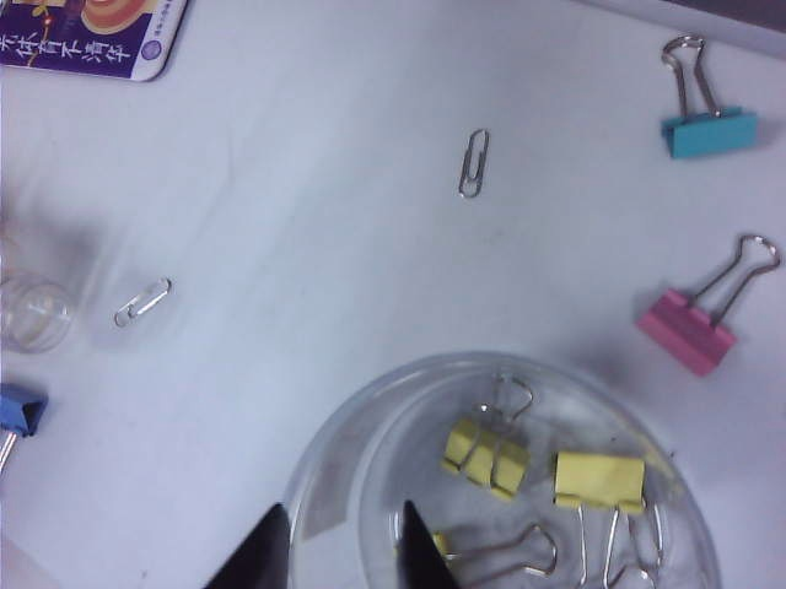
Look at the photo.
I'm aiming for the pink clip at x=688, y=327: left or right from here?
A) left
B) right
B
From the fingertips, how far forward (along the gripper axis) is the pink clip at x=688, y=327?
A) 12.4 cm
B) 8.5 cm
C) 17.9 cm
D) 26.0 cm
B
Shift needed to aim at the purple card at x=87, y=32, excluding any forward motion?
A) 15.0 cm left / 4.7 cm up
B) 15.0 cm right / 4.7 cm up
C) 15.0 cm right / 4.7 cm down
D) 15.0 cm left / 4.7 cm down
A
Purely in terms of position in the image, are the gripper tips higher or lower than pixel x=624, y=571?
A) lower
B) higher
B
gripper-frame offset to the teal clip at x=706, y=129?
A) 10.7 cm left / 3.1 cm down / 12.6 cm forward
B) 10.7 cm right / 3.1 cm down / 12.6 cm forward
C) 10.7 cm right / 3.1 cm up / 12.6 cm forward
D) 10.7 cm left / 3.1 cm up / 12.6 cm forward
C
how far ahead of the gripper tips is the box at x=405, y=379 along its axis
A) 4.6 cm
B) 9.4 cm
B
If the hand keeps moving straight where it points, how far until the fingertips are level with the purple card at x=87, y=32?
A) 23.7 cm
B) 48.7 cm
A
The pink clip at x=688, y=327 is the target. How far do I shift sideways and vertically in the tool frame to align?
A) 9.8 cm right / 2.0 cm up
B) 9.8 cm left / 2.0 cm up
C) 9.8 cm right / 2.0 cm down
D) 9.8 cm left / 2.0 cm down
C
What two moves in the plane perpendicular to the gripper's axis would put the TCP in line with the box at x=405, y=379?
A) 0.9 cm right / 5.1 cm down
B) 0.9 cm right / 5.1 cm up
A
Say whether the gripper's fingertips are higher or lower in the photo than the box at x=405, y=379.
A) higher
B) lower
B
